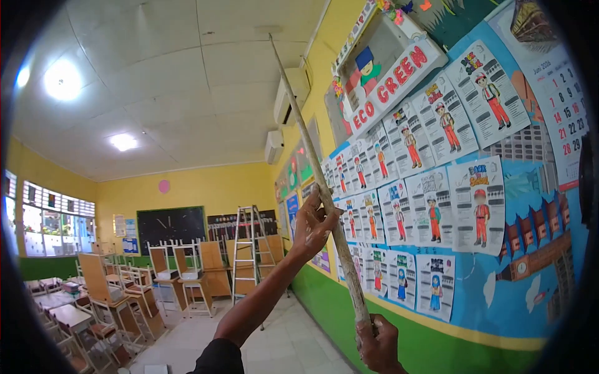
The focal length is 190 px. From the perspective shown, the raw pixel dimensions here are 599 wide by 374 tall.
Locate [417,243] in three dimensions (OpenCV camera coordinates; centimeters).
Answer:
(49.1, 26.4, 67.4)

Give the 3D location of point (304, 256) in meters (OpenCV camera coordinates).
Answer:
(0.005, 0.141, 0.340)

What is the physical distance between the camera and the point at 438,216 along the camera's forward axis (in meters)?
0.58

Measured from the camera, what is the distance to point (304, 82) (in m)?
1.76

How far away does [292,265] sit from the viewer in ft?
1.10

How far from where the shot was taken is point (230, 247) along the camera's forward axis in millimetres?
4586

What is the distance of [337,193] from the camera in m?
1.38

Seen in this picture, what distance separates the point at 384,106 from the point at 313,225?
0.65 m

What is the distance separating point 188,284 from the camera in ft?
10.16

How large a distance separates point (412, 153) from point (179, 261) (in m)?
4.31

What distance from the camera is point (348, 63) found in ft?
3.50

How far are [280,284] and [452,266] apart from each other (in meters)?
0.63

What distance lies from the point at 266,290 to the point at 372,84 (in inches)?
40.21

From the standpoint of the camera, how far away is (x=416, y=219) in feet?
2.25

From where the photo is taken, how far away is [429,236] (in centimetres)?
61.6

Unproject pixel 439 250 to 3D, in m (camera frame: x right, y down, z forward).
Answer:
(0.534, 0.268, 0.565)
